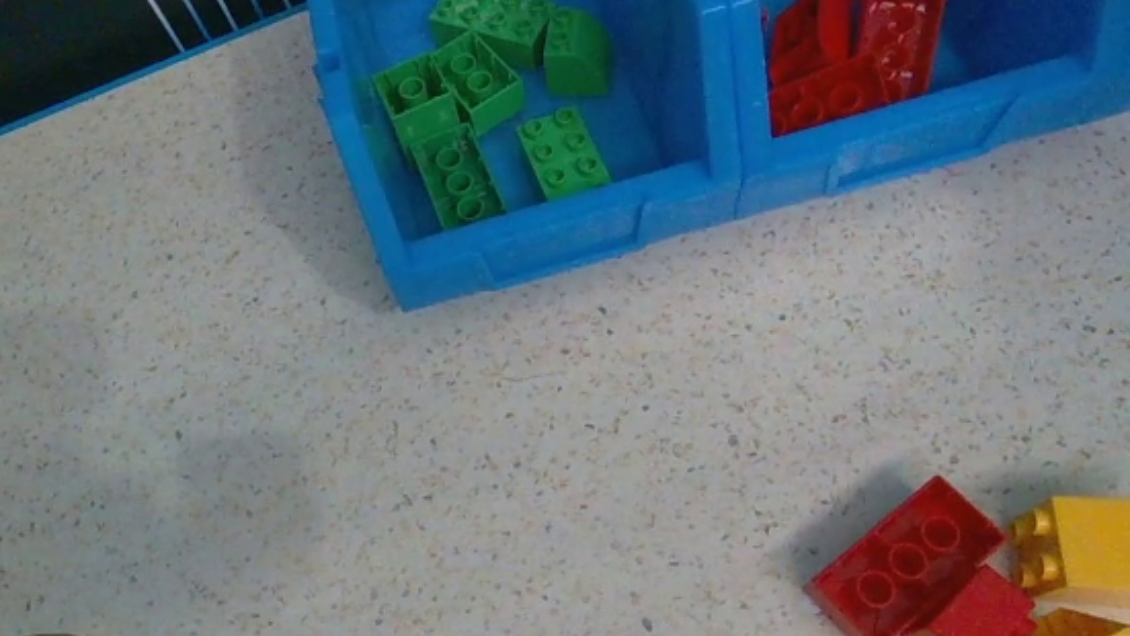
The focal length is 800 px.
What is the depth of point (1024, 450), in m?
0.315
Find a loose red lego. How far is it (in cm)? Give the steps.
Position in the image: (905, 565)
Endpoints: (840, 628), (979, 511)
Span in the image = √((979 − 840)² + (628 − 511)²) = 182 px
Physical span ≈ 6.7 cm
Depth = focal length × physical span / span in the image = 800 × 6.7 / 182 = 29.5 cm
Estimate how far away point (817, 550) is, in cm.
31.5
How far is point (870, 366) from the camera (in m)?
0.340
